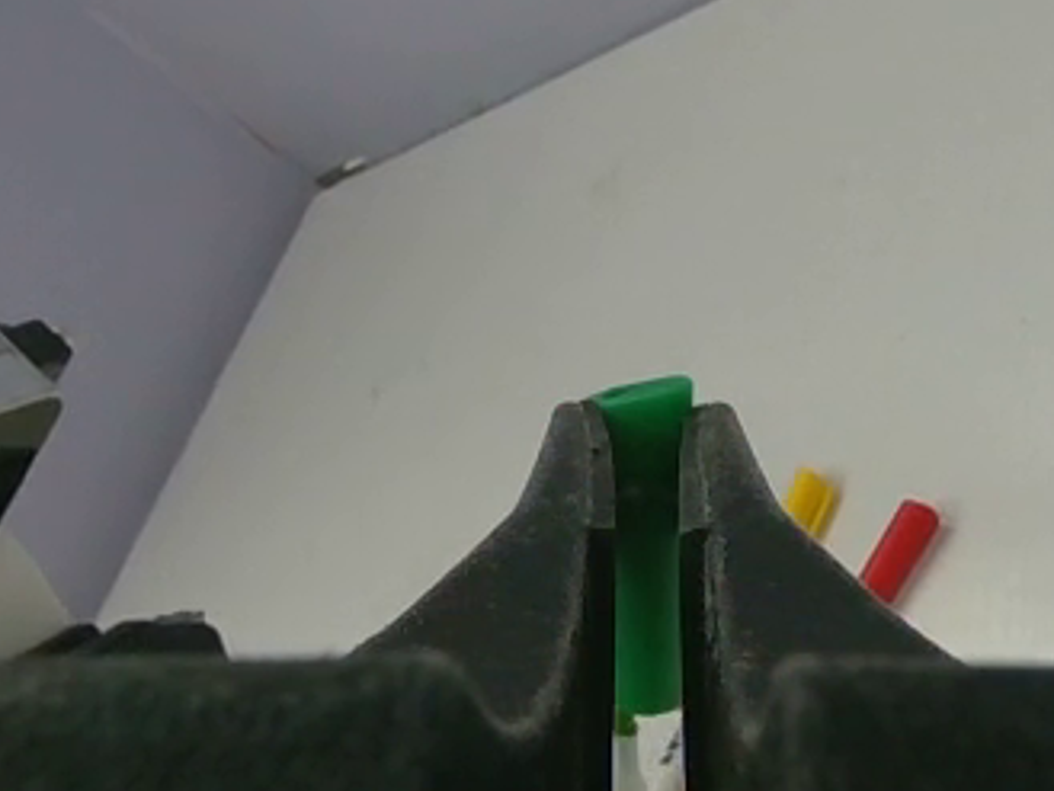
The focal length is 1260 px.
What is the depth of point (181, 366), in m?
0.886
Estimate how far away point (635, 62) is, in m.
0.707
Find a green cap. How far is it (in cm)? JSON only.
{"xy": [645, 411], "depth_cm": 13.6}
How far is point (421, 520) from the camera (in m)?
0.580
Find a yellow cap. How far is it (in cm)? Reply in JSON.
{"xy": [815, 491], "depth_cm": 40.8}
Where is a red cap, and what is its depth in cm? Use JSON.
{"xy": [914, 523], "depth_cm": 37.0}
